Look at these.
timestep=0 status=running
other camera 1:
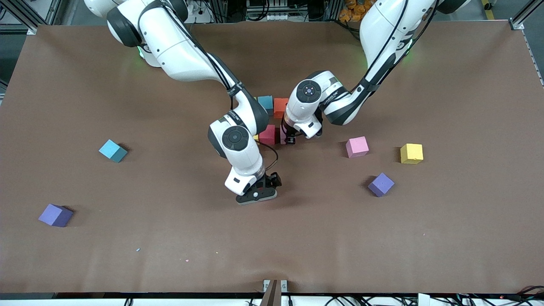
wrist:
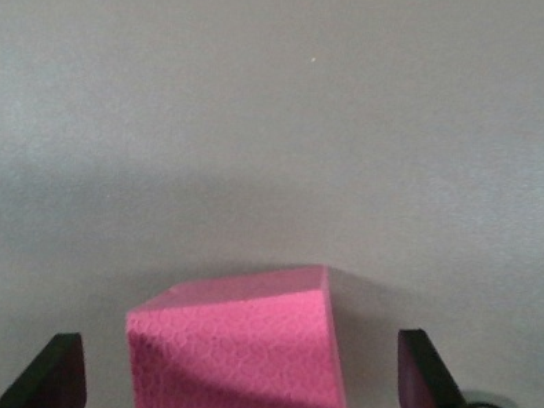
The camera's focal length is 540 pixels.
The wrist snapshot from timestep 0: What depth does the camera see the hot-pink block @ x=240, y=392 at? 6.1 inches
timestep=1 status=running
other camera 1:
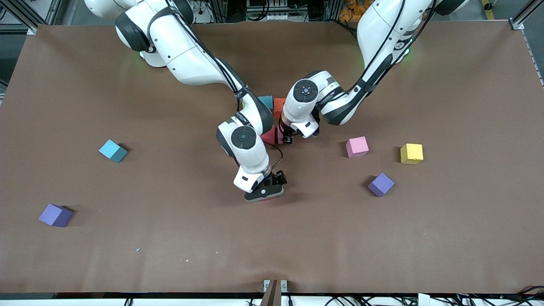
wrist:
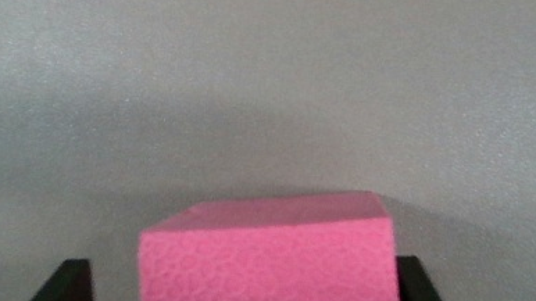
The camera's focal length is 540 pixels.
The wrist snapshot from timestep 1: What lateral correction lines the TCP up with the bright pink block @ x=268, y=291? right 0.3 inches
